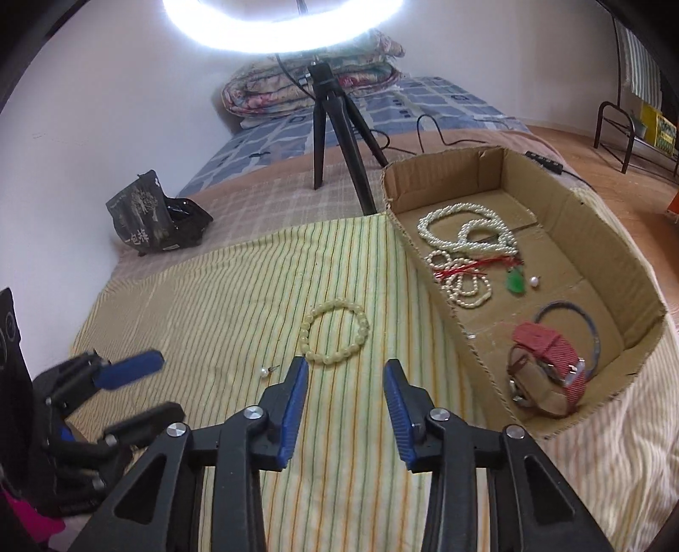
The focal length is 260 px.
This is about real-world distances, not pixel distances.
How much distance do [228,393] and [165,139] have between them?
847mm

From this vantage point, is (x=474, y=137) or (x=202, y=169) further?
(x=202, y=169)

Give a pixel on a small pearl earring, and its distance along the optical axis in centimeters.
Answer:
(266, 371), 20.8 centimeters

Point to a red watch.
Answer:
[547,365]

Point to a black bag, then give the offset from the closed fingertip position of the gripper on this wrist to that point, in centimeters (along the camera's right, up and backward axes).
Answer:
(157,216), offset (-30.2, 16.6, -20.4)

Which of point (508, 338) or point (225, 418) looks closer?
point (508, 338)

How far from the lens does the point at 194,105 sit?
0.679 meters

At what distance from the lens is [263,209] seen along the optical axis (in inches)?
14.85

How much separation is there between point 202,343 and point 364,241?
20.6 cm

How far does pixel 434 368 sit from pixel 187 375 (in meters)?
0.236

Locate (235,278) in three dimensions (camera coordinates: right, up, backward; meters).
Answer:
(-0.126, 0.021, -0.291)

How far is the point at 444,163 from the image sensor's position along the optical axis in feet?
0.798

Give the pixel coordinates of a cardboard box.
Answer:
(611,263)

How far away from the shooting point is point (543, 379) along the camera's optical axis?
5.17 inches

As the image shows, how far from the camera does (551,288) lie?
17.7 cm

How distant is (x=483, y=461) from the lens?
0.061 meters

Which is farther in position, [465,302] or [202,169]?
[202,169]

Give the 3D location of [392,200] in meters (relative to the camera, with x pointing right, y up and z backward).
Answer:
(0.055, 0.104, -0.267)

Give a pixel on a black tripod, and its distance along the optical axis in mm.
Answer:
(335, 126), 252 mm

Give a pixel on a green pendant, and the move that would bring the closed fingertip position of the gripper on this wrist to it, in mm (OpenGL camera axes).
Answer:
[515, 282], offset (149, 48, -60)

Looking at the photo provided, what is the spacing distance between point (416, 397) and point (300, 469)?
0.416 ft

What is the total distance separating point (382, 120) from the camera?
568 millimetres

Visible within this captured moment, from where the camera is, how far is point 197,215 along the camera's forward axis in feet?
1.227
